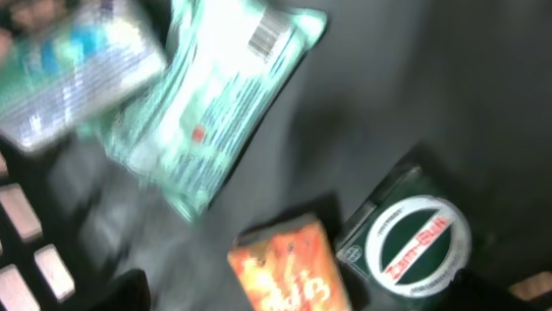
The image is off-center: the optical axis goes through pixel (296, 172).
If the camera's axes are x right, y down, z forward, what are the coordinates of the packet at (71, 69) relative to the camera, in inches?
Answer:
(-3.8, -1.7, 5.6)
